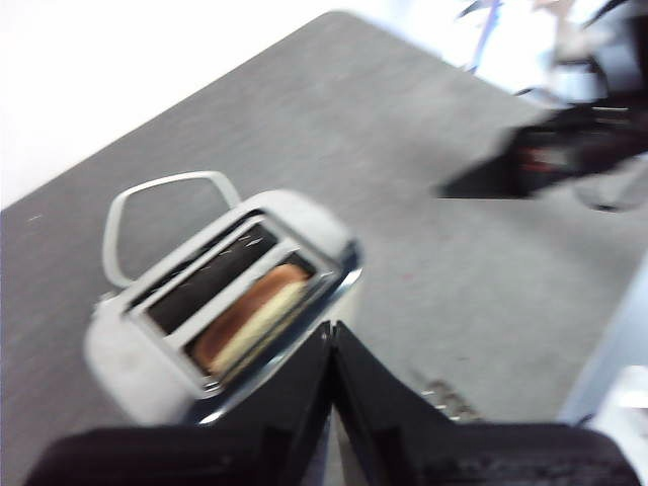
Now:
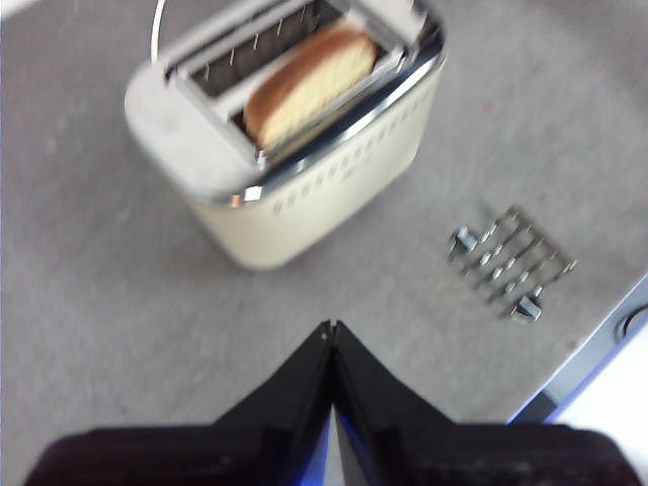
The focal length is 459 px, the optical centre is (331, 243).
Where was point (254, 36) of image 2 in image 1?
[201, 267]
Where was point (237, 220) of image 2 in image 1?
hidden
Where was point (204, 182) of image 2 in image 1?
[161, 416]
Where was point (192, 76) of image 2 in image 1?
[149, 310]
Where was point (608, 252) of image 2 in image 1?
[528, 402]
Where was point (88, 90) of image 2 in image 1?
[41, 297]
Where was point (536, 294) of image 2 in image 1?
hidden
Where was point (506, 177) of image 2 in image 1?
[432, 341]
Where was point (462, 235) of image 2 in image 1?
hidden
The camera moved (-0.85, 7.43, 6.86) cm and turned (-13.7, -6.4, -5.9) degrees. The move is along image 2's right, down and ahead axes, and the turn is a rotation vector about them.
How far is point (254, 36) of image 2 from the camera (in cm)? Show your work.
Match in image 1: (201, 267)
Lens distortion: small
Without the rotation = (201, 267) rotated by (13.7, 6.4, 5.9) degrees = (257, 146)
Parallax in y = 146 - 36 = 110 px
Pixels from centre = 146 - 243 = -97 px
Depth = (focal length * move down - pixels from centre * move ahead) / parallax = (459 * 7.43 - (-97) * 6.86) / 110 = (3410.37 - (-665.42)) / 110 = 4075.79 / 110 = 37.1 cm
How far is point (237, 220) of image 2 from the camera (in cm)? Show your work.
Match in image 1: hidden, so can't triangulate
Depth by eye ≈ 34.5 cm
